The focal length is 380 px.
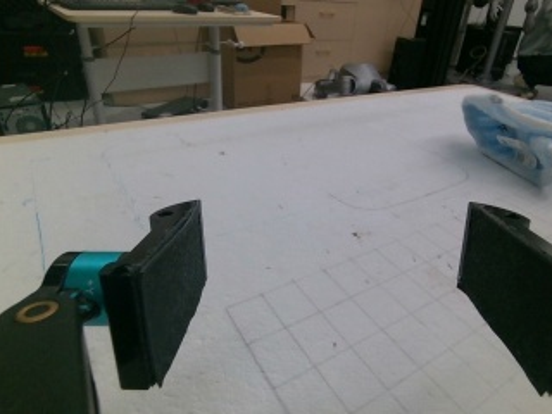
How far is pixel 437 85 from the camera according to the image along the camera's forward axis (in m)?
1.490

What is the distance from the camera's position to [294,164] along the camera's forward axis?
0.328 meters

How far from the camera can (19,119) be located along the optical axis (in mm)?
1387

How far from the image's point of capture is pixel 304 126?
0.413 metres

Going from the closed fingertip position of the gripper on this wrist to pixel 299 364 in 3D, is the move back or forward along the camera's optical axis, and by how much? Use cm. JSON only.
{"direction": "forward", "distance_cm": 4.6}

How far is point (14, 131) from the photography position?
4.588ft

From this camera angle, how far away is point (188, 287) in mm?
93

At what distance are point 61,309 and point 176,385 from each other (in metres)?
0.102

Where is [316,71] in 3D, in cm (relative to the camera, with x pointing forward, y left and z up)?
(285.4, -31.4, 103.8)

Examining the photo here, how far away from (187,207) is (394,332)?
0.407 ft

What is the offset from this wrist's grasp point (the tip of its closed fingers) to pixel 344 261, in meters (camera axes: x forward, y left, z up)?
(0.105, -0.024, -0.024)

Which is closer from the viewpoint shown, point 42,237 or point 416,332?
point 416,332

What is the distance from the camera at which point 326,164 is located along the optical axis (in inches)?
13.04

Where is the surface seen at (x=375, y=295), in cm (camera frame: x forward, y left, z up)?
(19.5, -5.2, -4.7)

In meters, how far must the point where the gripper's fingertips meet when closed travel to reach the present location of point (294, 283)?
0.094

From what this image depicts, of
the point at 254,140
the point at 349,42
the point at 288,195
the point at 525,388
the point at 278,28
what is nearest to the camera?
the point at 525,388

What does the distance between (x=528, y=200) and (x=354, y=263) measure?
0.177 metres

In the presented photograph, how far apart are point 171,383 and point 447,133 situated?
0.391 metres

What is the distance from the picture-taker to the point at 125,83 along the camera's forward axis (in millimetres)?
1749

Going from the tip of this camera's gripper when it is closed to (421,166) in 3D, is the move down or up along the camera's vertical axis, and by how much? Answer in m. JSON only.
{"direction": "up", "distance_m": 0.045}

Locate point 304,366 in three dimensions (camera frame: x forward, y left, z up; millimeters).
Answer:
(158, -12, -68)

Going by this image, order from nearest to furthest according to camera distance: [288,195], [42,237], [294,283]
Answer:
1. [294,283]
2. [42,237]
3. [288,195]

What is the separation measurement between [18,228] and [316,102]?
365 mm

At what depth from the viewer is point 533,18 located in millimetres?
2903

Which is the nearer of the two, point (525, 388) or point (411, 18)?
point (525, 388)

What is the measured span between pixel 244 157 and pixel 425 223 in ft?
0.537

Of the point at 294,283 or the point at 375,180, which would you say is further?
the point at 375,180
